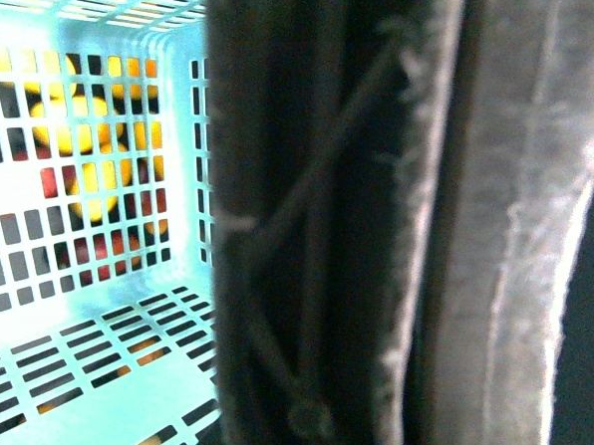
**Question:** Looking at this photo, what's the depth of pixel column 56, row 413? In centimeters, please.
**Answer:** 23.2 cm

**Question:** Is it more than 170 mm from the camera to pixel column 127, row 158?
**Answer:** yes

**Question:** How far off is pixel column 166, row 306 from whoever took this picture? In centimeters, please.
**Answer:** 34.3 cm

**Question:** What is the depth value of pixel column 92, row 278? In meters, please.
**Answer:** 0.312 m

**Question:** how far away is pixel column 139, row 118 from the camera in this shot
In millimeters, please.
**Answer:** 304 mm

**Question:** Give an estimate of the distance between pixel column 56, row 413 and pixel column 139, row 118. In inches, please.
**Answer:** 8.2 in

